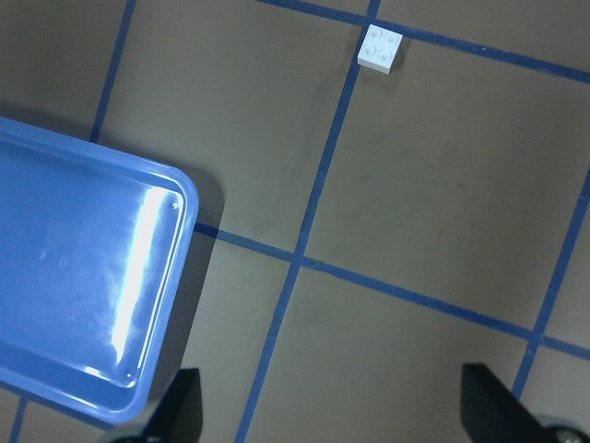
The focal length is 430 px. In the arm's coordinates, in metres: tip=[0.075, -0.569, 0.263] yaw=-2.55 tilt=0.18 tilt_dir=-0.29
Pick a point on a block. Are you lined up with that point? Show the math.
Block: pixel (380, 46)
Spot straight below the gripper: (343, 290)
Gap right in the image ≈ 0.040 m
Gap up in the image ≈ 0.226 m
Image right, in the arm's axes = (cos(yaw), sin(yaw)) = (cos(-2.55), sin(-2.55)) = (-0.830, -0.558)
Image up, in the arm's axes = (-sin(yaw), cos(yaw)) = (0.558, -0.830)
Move = gap right · image right + gap up · image up = 0.040 · (-0.830, -0.558) + 0.226 · (0.558, -0.830) = (0.093, -0.210) m
Target = tip + move = (0.075, -0.569) + (0.093, -0.210) = (0.168, -0.779) m
Length of the move = √(0.093² + (-0.210)²) = 0.230 m
Lined up (within 0.02 m)? 0.230 ≥ 0.02, so no
